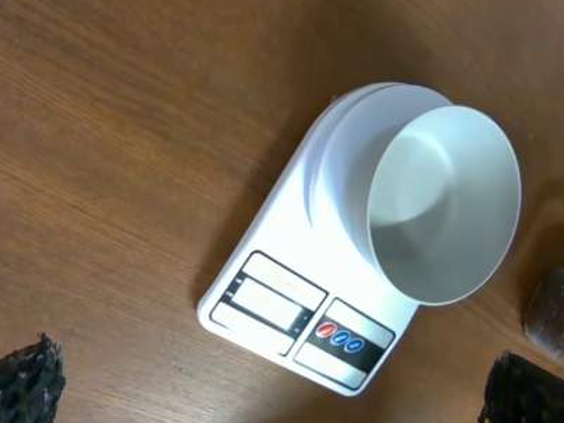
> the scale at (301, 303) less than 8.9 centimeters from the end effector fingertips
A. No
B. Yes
A.
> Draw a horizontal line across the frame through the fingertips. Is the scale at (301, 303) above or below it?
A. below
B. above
B.
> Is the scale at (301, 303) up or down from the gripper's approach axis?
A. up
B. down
B.
